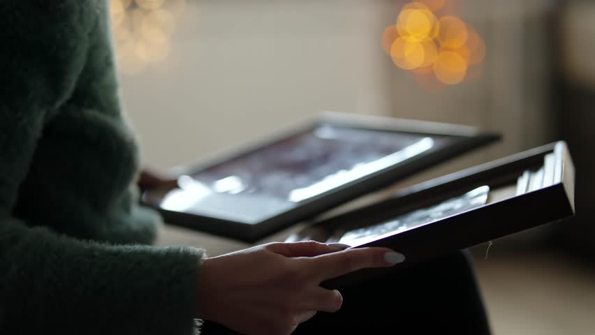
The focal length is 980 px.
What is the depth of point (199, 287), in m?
0.599
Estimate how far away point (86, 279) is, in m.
0.603
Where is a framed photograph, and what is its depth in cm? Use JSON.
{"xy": [306, 171], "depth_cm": 85.9}
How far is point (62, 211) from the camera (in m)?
0.699
